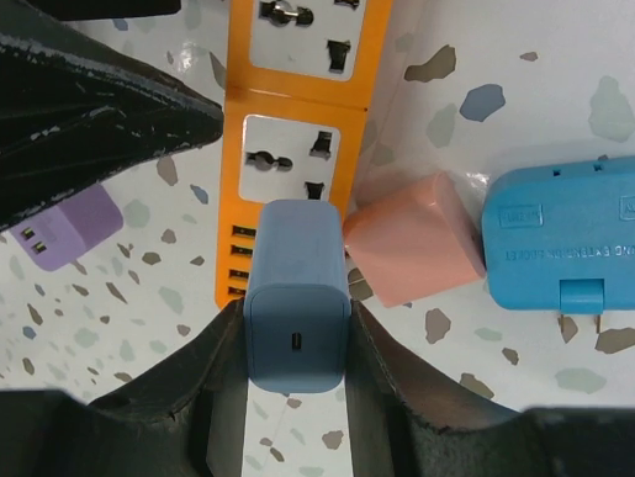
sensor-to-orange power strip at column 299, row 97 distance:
164 mm
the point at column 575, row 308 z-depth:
184 mm
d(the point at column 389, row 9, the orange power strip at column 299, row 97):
39 mm
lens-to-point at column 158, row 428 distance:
51 mm
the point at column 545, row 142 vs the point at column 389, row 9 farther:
the point at column 545, row 142
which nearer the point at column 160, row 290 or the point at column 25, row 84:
the point at column 25, row 84
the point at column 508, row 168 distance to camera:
185 mm
